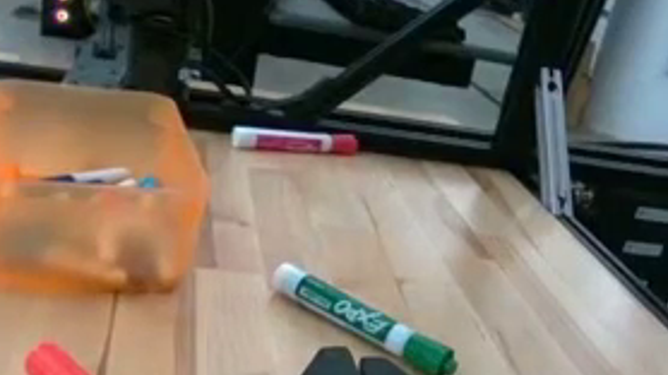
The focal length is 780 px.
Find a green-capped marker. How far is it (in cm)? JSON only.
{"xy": [361, 318], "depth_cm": 44.3}
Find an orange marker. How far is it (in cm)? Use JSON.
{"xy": [56, 373], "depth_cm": 35.0}
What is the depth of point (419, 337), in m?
0.428
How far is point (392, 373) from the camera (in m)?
0.097
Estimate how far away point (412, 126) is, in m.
0.788
